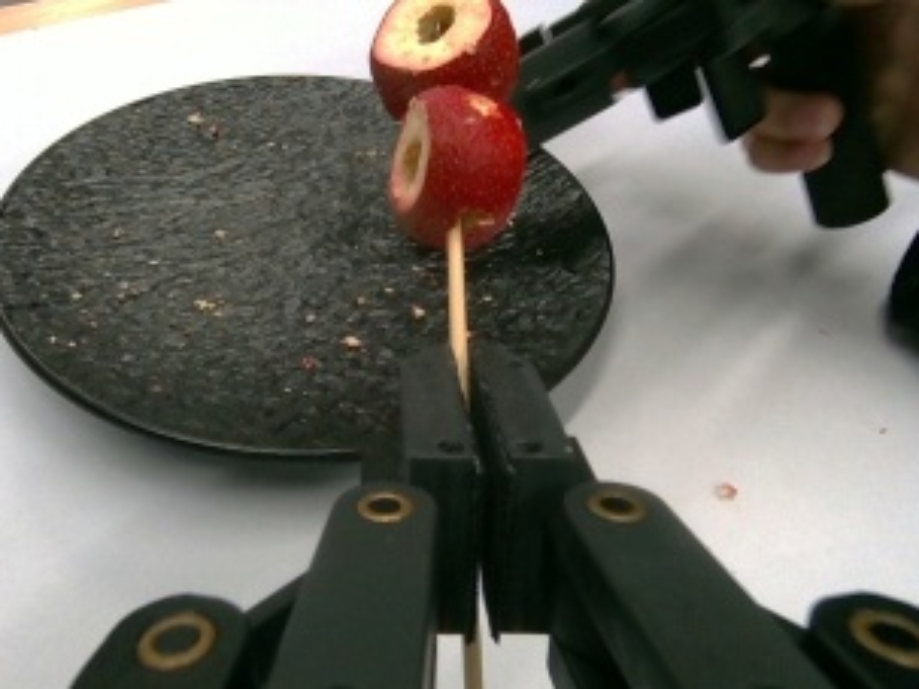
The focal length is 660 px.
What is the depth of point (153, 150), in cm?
26.0
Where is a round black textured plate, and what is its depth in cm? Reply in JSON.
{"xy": [216, 295], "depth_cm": 21.5}
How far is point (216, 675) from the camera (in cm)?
5.3
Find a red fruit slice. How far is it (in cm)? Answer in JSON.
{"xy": [444, 44], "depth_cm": 13.1}
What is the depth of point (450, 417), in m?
0.087
